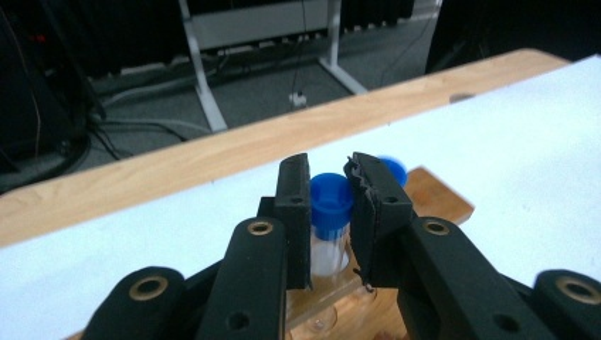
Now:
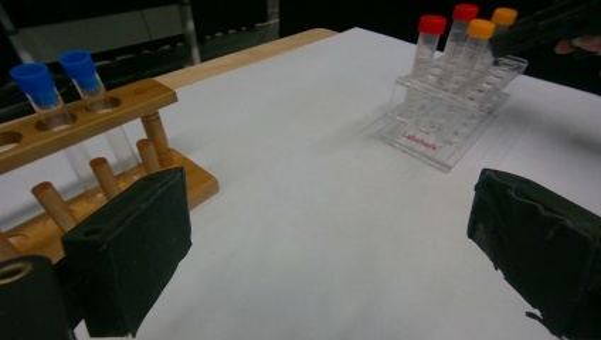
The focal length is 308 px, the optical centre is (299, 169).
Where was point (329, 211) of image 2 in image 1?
out of view
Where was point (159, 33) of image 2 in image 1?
[305, 25]
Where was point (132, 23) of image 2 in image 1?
[283, 14]
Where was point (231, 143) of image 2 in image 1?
hidden
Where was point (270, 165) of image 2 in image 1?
hidden
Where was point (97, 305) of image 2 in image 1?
on the gripper
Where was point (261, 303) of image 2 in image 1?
out of view
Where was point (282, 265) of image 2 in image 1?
out of view
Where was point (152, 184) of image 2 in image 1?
on the gripper
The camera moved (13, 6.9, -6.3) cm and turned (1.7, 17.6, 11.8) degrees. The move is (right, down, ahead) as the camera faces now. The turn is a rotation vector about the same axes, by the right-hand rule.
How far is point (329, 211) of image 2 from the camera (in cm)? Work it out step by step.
Match in image 1: out of view, so can't triangulate
Depth by eye: about 25.9 cm
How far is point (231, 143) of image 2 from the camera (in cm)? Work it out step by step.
Match in image 1: hidden, so can't triangulate
Depth by eye: about 32.5 cm
